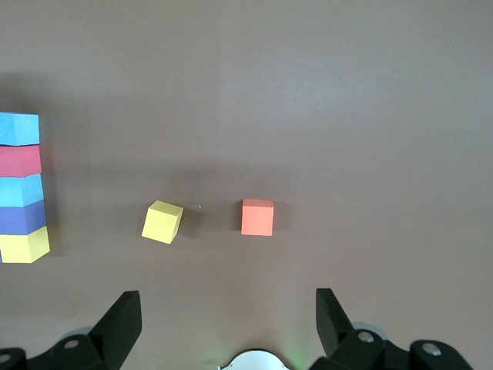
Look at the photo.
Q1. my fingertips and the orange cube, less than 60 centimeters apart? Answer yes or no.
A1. Yes.

